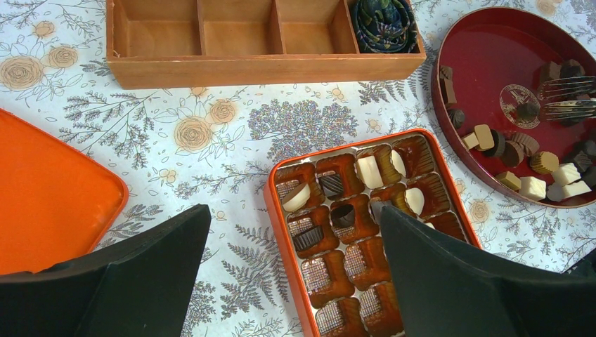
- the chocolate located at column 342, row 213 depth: 31cm
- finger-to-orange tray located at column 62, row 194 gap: 26cm
